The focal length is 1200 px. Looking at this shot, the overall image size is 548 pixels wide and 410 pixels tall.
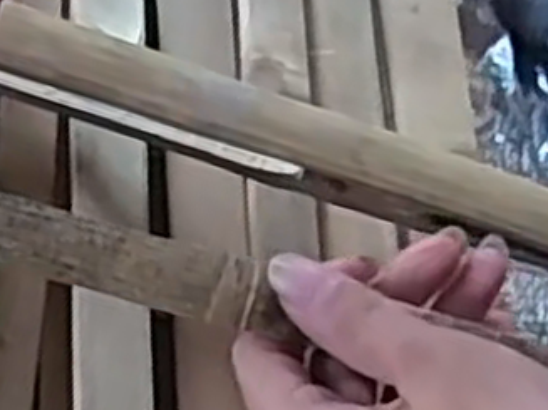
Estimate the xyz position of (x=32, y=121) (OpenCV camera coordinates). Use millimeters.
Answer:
(-75, -26, 369)

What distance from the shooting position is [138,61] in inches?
14.23

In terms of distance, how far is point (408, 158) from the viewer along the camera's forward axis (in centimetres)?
40.2

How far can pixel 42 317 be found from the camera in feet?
1.180

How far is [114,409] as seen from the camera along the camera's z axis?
35.2 centimetres

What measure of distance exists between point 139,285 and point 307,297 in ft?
0.152

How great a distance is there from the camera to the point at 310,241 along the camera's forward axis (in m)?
0.431

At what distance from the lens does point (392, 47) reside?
1.560 feet

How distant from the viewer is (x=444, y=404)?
0.958 feet

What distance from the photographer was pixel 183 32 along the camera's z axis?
0.434 meters

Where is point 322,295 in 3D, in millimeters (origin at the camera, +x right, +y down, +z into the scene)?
(13, 25, 330)

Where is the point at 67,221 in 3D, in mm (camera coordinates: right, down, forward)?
(-55, 4, 318)

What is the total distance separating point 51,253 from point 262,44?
0.159 metres

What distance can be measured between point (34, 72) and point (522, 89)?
0.860 feet

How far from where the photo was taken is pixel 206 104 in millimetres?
370

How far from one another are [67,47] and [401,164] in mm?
118

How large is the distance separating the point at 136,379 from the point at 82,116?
83mm
